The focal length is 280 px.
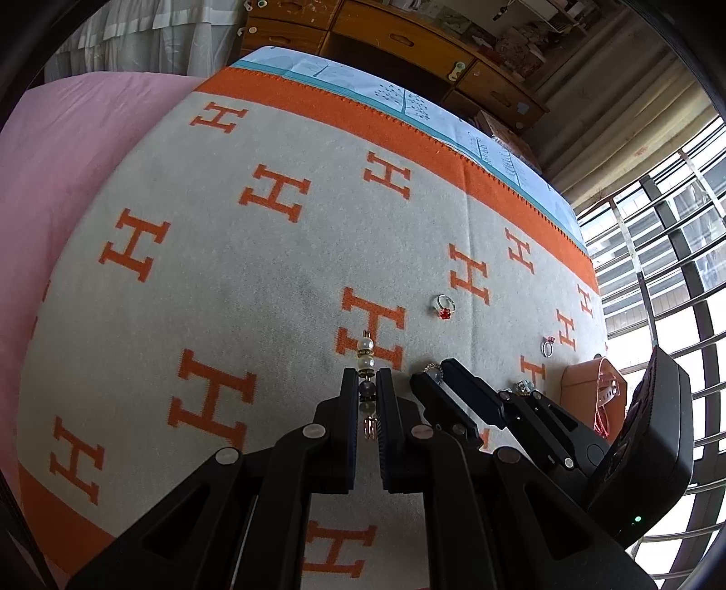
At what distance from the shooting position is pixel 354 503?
13.9 cm

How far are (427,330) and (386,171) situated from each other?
0.15 meters

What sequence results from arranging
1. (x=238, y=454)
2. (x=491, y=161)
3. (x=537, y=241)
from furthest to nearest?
(x=491, y=161) > (x=537, y=241) > (x=238, y=454)

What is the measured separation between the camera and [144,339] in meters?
0.12

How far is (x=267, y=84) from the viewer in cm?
23.1

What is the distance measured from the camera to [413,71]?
0.75m

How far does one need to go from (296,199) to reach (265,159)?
0.160ft

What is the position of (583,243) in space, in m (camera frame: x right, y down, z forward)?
(0.434, -0.124, 0.409)

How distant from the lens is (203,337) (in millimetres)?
141

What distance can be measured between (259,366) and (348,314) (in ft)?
0.21

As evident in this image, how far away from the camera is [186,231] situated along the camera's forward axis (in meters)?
0.15

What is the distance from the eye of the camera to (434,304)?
20.6 cm

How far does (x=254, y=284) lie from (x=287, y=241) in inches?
1.52

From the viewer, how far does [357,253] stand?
7.71 inches

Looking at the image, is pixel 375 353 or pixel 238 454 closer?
pixel 238 454

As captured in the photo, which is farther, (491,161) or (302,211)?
(491,161)

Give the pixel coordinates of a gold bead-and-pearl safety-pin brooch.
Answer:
[367, 363]

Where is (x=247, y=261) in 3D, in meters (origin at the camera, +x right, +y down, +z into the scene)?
(-0.071, -0.029, 0.164)
